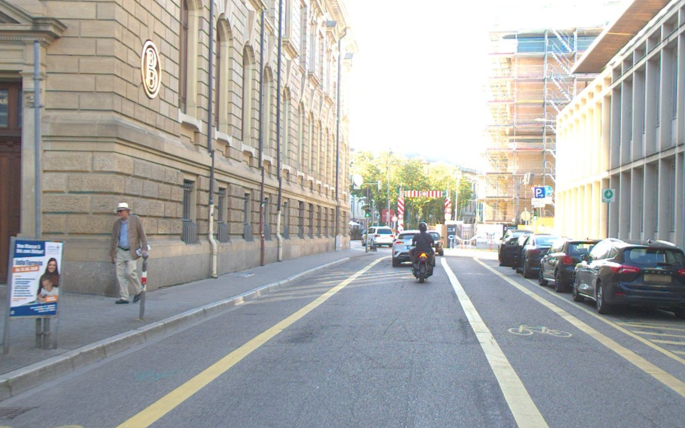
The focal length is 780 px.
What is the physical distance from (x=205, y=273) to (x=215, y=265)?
0.61 metres

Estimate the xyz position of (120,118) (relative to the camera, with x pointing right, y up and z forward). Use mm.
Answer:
(-4407, 1793, 15740)

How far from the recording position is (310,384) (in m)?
7.67

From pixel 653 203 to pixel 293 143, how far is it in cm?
1658

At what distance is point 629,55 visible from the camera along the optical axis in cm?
3226

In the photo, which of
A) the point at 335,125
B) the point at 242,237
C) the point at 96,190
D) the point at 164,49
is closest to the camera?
the point at 96,190

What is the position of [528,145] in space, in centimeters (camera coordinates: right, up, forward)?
(1674, 580, 7008)

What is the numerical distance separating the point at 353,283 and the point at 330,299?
16.3ft

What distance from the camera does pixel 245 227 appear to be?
90.0ft

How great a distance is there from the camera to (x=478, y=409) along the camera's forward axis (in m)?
6.63

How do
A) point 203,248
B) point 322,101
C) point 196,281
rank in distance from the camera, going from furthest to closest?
1. point 322,101
2. point 203,248
3. point 196,281

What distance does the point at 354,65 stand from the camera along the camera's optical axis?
194 feet

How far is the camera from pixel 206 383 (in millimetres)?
7778

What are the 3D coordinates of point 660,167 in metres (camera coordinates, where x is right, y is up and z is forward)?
(11.22, 1.57, 27.32)

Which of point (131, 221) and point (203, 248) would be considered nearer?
point (131, 221)

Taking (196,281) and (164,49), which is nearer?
(164,49)

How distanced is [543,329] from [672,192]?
669 inches

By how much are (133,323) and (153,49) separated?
814 centimetres

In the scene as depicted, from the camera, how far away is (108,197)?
1561 centimetres

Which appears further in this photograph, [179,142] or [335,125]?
[335,125]

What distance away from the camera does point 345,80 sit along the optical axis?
5729 cm

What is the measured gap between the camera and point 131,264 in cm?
1467

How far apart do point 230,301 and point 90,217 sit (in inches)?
130
